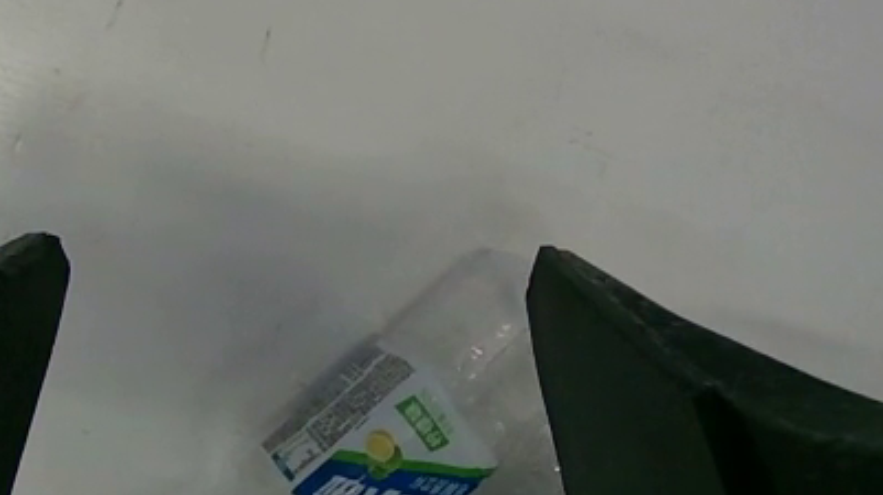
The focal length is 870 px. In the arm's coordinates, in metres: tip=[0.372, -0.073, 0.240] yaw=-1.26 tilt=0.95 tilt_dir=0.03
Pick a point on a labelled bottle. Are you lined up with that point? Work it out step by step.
Labelled bottle: pixel (384, 469)
Spot straight below the gripper: (125, 209)
Error right in the image ≈ 0.088 m
Error up in the image ≈ -0.098 m
Image right, in the arm's axes = (cos(yaw), sin(yaw)) = (cos(-1.26), sin(-1.26)) = (0.306, -0.952)
Image up, in the arm's axes = (-sin(yaw), cos(yaw)) = (0.952, 0.306)
Move = error right · image right + error up · image up = 0.088 · (0.306, -0.952) + (-0.098) · (0.952, 0.306) = (-0.066, -0.114) m
Target = tip + move = (0.372, -0.073) + (-0.066, -0.114) = (0.306, -0.187) m
Distance to move = √((-0.066)² + (-0.114)²) = 0.132 m
Lined up (within 0.02 m)? 0.132 ≥ 0.02, so no
